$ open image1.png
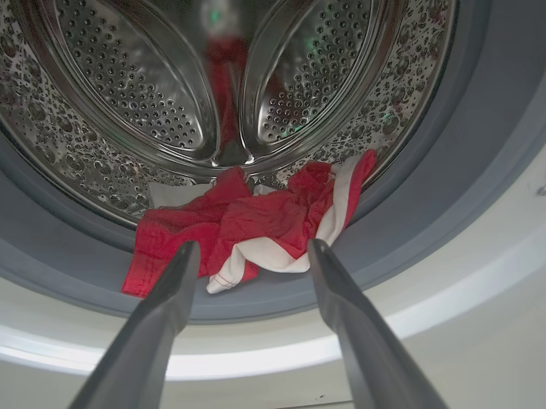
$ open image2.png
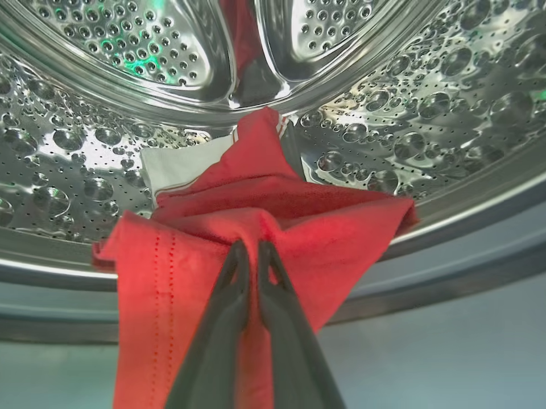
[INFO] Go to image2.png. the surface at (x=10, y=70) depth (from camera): 0.24 m.
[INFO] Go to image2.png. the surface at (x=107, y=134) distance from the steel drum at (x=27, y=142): 0.07 m.
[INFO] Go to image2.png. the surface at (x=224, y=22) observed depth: 0.28 m.
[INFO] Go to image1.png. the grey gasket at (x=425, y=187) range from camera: 0.19 m.
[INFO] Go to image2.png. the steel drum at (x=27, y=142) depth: 0.22 m.
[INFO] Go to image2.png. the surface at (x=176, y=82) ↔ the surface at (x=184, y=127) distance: 0.05 m.
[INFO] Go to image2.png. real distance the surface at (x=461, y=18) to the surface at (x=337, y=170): 0.17 m.
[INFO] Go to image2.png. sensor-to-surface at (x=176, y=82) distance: 0.32 m.
